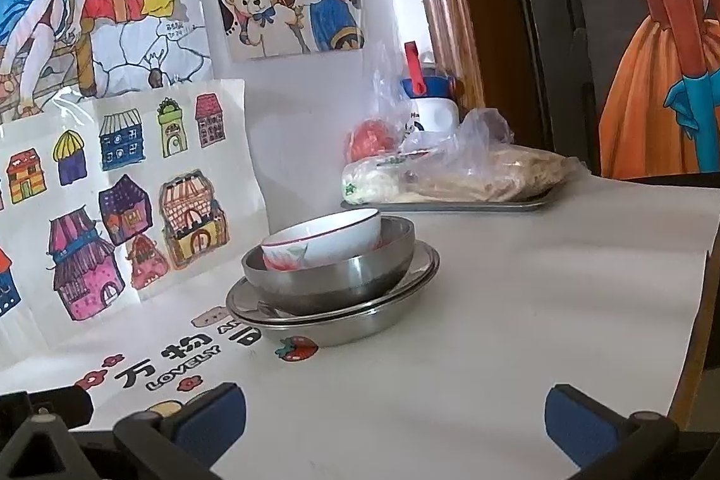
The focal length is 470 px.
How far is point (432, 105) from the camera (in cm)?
68.2
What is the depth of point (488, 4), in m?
0.718
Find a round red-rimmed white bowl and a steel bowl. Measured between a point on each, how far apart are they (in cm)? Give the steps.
Round red-rimmed white bowl: at (342, 236), depth ~ 30.7 cm
Steel bowl: at (320, 289), depth ~ 30.8 cm
Offset across the image ~ 3.8 cm
Depth offset = 30.8 - 30.7 = 0.1 cm
Straight-line distance = sqrt(offset across the image**2 + depth offset**2) = sqrt(3.8**2 + 0.1**2) = 3.8 cm
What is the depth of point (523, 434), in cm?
21.1
